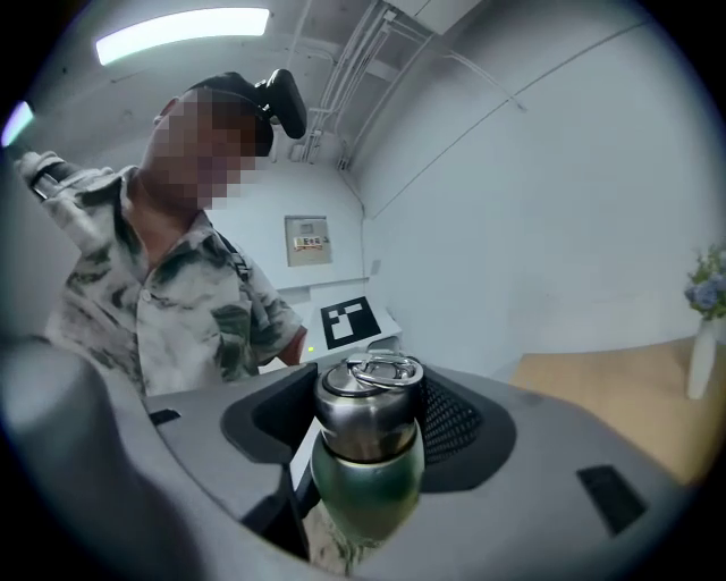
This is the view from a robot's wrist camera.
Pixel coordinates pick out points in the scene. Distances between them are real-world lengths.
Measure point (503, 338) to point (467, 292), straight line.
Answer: around 0.38 metres
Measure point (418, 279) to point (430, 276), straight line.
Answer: around 0.14 metres
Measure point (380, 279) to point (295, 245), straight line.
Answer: around 1.01 metres
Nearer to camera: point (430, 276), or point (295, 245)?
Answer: point (430, 276)
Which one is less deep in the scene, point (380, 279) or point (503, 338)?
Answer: point (503, 338)
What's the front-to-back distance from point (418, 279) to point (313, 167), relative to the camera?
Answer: around 0.52 metres
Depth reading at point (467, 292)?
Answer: around 1.08 metres
